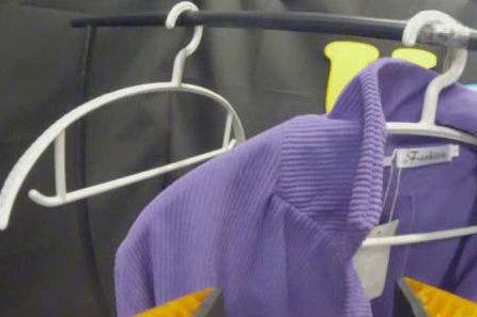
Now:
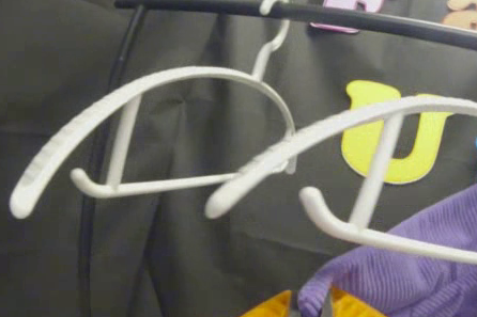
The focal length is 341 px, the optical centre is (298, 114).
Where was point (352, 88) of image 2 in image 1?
[331, 49]
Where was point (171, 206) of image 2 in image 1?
hidden
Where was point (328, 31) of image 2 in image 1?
out of view
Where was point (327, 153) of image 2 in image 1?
hidden
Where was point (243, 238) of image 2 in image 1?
hidden
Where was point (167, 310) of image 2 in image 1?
hidden
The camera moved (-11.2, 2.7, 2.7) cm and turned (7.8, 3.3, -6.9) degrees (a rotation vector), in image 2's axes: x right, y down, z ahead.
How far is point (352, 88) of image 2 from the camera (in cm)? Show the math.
Match in image 1: (331, 49)
Lens distortion: too large to triangulate
Estimated depth: about 98.5 cm
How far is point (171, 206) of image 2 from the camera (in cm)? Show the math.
Match in image 1: hidden, so can't triangulate
Estimated depth: about 97.8 cm
